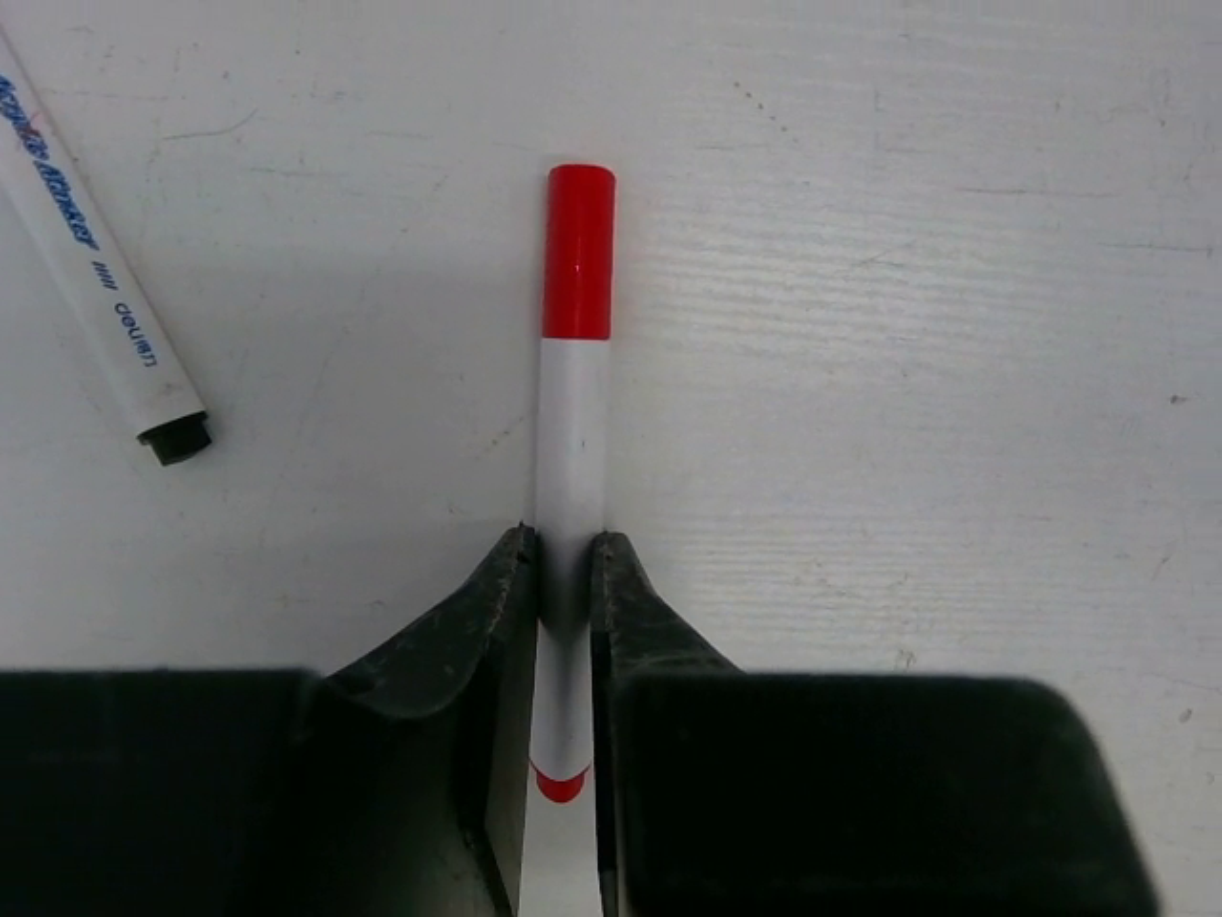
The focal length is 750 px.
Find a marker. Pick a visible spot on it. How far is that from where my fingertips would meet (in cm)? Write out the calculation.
Where the fingertips would meet: pixel (569, 550), depth ~ 14.9 cm
Marker: pixel (163, 409), depth ~ 13.7 cm
Forward = object depth - fingertip depth = 13.7 - 14.9 = -1.2 cm
Right of the fingertips ~ -7.5 cm
Down from the fingertips ~ -2.7 cm
Straight-line distance = sqrt(forward**2 + right**2 + down**2) = sqrt((-1.2)**2 + (-7.5)**2 + (-2.7)**2) = 8.1 cm
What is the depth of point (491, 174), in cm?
13.9
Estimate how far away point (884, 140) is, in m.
0.14
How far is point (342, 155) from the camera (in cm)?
13.8
